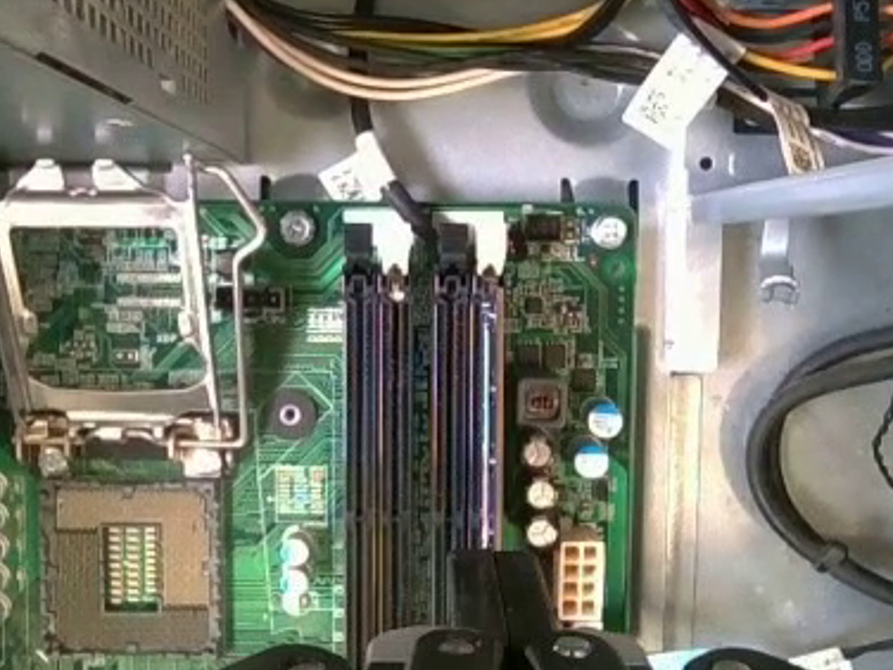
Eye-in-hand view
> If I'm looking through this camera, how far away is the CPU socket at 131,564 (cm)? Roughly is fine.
22
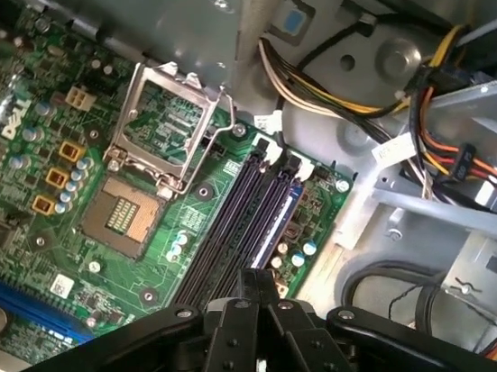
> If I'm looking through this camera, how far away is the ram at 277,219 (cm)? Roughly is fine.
20
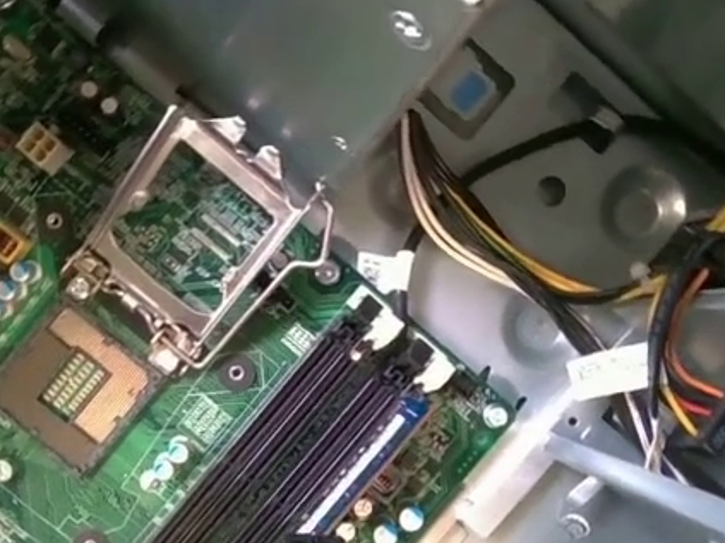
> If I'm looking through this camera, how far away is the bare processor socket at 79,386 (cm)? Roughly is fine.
22
